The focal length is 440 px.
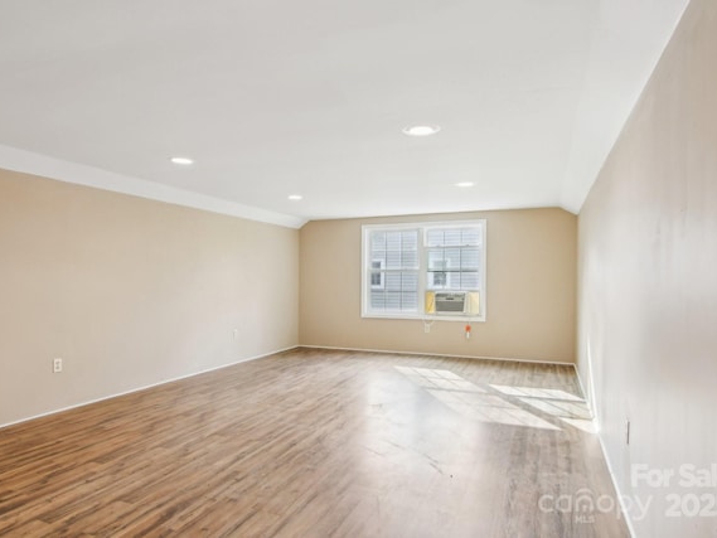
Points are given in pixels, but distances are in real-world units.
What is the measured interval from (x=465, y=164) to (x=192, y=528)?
326 centimetres

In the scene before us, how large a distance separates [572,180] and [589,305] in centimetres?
122

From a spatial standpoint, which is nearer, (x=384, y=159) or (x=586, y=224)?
(x=384, y=159)

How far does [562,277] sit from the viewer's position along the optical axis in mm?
6219

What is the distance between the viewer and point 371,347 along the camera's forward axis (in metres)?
7.35

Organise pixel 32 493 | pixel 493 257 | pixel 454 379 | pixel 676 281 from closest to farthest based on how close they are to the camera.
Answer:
pixel 676 281 → pixel 32 493 → pixel 454 379 → pixel 493 257

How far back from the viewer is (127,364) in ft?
15.4

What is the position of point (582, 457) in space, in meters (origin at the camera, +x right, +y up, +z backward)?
(1.54, -1.29, -3.04)

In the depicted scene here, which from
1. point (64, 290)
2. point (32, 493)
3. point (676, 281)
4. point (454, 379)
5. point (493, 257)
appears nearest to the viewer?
point (676, 281)

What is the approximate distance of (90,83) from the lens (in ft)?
7.45

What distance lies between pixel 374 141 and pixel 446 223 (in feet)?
12.8

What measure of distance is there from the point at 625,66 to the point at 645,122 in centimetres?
27

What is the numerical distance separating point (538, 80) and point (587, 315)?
9.96 feet

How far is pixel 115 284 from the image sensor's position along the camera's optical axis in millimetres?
4547

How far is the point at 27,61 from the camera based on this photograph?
2.04m

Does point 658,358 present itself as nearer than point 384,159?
Yes

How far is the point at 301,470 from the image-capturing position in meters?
2.83

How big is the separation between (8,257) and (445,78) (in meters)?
3.71

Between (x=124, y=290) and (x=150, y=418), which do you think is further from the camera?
(x=124, y=290)

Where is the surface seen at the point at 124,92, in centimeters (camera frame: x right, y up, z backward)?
(-126, 95, -238)

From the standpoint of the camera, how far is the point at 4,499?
2.43 m

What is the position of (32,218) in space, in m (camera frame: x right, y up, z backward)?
(-2.81, 0.43, -3.81)

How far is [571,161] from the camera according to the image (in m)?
3.65
